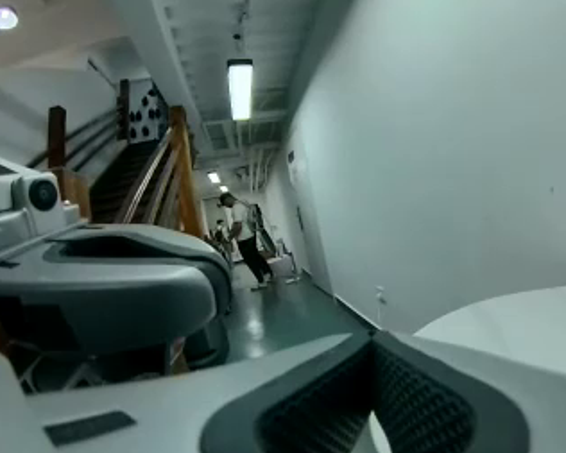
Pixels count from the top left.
[request] What's the distance from my viewpoint to pixel column 235, row 61?
[reply] 2.04 meters.
[request] Pixel column 258, row 314 is less than 7 meters from camera, true? True or false?
[reply] True.
[request] Seen from the camera, which is farther off, pixel column 137, row 76 or pixel column 217, row 38?
[reply] Pixel column 137, row 76.
